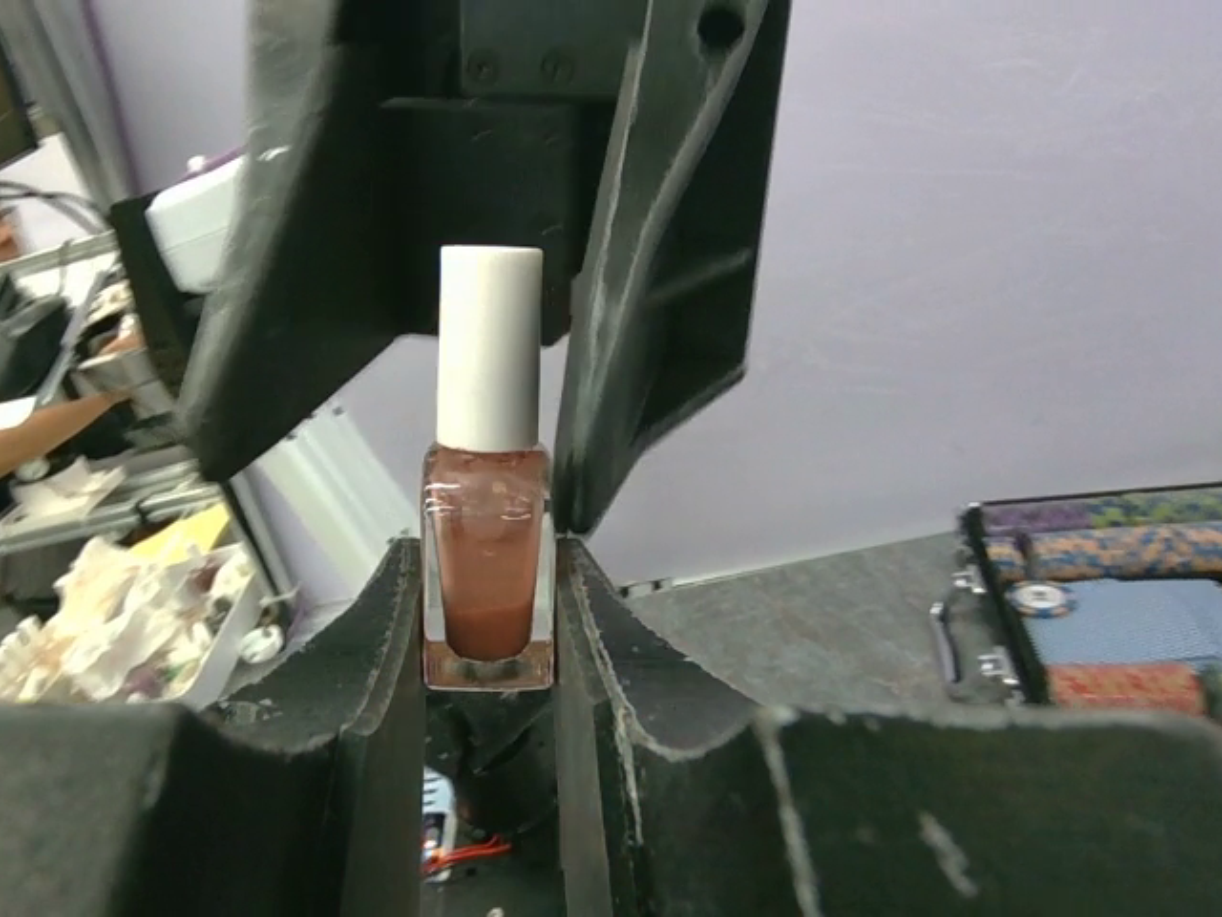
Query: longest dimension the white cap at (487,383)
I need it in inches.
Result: I'd say 1.1 inches.
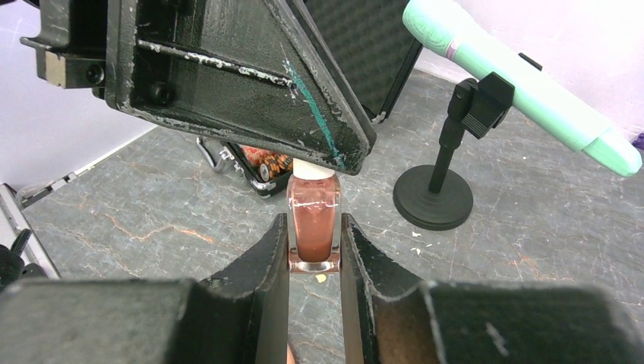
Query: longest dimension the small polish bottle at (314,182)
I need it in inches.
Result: I'd say 1.6 inches.
